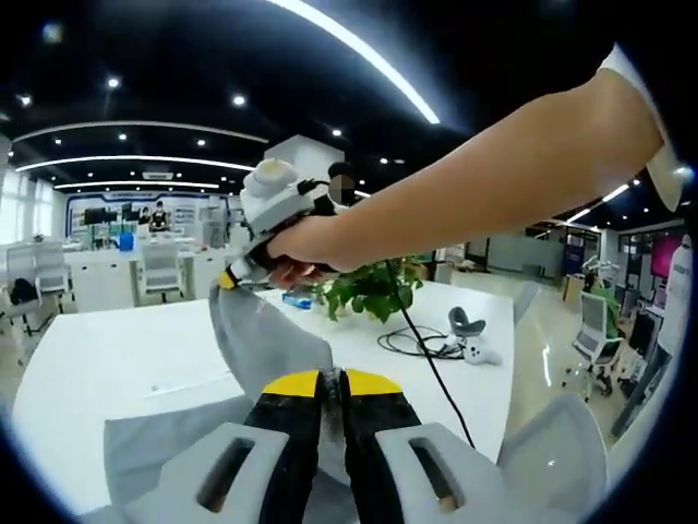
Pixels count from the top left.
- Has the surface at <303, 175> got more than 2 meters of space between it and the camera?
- yes
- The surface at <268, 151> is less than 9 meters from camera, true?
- yes
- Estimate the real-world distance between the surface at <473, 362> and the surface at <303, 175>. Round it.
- 3.4 meters
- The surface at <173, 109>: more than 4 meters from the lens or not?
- no
